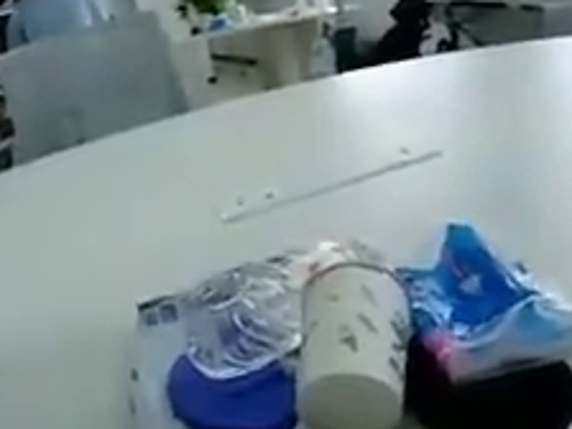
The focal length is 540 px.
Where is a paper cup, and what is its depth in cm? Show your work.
Location: (358, 325)
Opposite edges: (302, 348), (404, 357)
Apparent size = √((404 - 302)² + (357 - 348)²) = 102 px
Physical size ≈ 5.1 cm
Depth = focal length · physical size / apparent size = 540 · 5.1 / 102 = 27.0 cm
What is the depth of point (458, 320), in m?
0.31
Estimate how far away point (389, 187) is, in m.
0.58
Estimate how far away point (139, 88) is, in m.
1.30
